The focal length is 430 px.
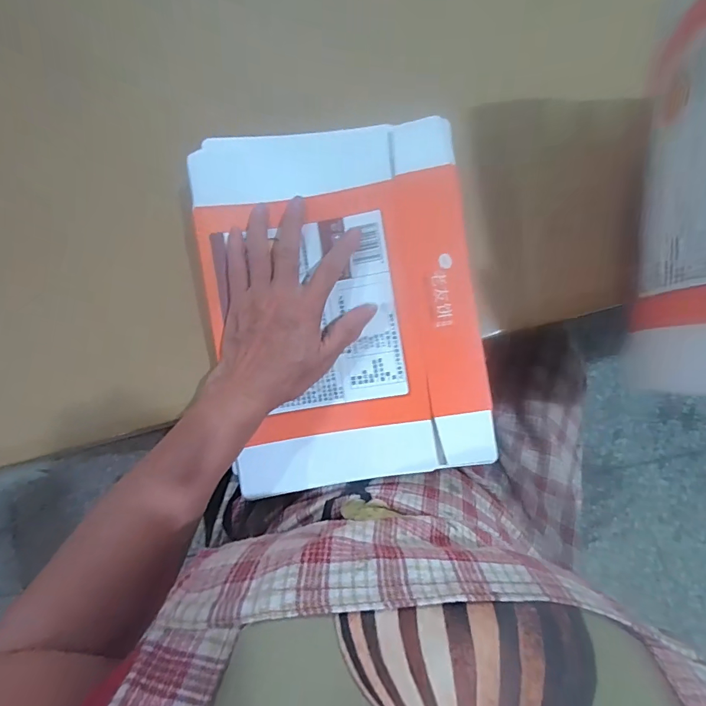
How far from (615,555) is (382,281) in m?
1.093

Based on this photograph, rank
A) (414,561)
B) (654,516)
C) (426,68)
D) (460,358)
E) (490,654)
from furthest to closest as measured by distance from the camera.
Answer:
(654,516), (426,68), (460,358), (414,561), (490,654)

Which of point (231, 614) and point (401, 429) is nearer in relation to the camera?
point (231, 614)

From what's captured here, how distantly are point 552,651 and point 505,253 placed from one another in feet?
1.091

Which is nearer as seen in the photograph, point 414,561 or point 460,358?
point 414,561

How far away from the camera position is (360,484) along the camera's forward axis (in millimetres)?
378

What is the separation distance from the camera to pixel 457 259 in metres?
0.358

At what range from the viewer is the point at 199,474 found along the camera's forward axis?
306mm

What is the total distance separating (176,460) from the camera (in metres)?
0.310

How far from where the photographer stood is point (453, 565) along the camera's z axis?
19.6 centimetres

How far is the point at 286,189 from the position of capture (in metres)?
0.368

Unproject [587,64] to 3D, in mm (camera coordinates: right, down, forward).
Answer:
(303, -373, 549)

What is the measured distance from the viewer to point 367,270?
0.368 meters

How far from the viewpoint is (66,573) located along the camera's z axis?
26.6cm

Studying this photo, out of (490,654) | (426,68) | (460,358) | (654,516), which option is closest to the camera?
(490,654)

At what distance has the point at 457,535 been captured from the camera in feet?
0.877

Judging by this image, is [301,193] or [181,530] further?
[301,193]

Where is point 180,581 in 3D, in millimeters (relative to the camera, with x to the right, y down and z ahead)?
(-79, 105, 195)

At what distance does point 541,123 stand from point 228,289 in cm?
35.3

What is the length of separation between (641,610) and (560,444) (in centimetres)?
83.3

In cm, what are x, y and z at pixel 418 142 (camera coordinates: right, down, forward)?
(5.5, -17.9, 36.1)

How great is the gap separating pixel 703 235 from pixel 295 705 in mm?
326

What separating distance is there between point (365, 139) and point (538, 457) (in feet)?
1.339
